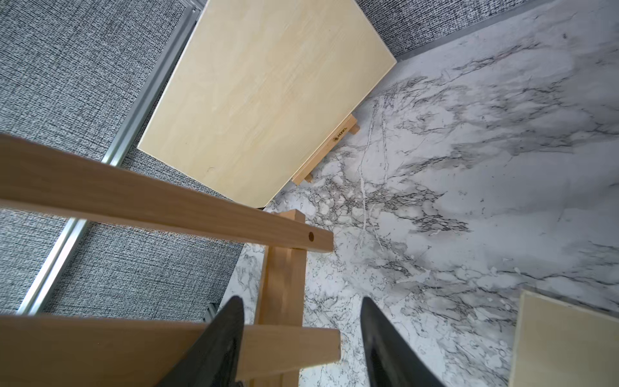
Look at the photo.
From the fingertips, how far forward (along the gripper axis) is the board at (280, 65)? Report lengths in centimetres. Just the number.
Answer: 38.4
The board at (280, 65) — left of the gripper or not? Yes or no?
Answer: Yes
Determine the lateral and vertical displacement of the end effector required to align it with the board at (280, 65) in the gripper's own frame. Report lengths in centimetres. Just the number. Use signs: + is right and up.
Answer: (-4.2, 9.8)
